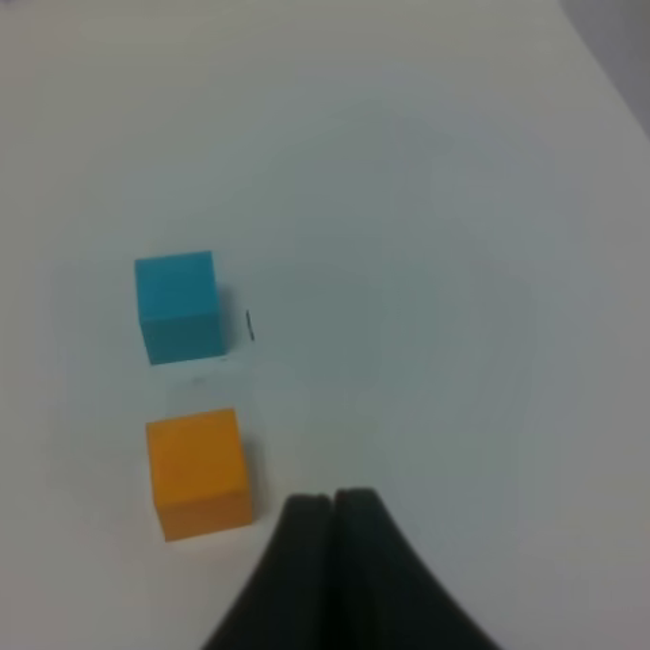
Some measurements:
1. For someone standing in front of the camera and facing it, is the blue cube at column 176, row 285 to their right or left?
right
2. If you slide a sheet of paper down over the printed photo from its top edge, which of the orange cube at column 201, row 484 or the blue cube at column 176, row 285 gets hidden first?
the blue cube
